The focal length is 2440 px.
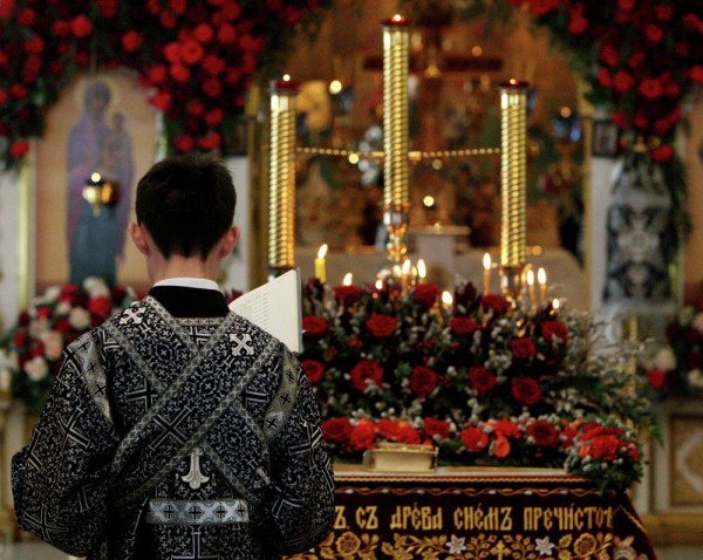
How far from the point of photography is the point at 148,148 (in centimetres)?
1339

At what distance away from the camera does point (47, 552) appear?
12.6 metres

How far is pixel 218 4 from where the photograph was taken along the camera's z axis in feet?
41.8

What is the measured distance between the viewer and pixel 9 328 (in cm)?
1325

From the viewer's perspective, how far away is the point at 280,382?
4.71m

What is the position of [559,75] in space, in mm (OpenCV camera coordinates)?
(1598, -1571, 18745)

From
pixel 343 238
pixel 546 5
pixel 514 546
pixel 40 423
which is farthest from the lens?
pixel 343 238

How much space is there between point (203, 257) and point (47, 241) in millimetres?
8888

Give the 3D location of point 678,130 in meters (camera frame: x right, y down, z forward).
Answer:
(1.76, -0.81, 13.15)

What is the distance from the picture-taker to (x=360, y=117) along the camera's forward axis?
59.9 ft

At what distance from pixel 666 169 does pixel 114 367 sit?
345 inches

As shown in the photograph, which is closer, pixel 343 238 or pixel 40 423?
pixel 40 423

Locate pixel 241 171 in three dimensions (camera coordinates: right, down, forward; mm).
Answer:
(-592, -586, 13185)

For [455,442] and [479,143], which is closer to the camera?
[455,442]

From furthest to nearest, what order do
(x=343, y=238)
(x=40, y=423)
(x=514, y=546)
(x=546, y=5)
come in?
(x=343, y=238) > (x=546, y=5) > (x=514, y=546) > (x=40, y=423)

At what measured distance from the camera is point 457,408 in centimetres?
778

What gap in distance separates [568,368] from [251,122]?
559cm

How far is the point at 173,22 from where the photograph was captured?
42.1 feet

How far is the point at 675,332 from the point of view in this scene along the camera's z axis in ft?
42.4

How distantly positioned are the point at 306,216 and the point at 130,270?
370 cm

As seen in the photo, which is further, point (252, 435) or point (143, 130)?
point (143, 130)

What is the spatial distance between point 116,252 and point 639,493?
315cm

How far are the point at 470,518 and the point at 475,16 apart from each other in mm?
6973
